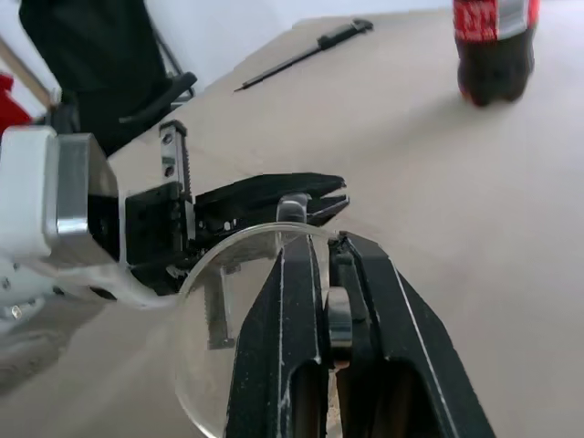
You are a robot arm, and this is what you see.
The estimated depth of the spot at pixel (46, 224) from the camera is 0.109m.
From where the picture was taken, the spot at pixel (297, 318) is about 0.063m away.
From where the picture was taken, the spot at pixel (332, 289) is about 0.068m away.
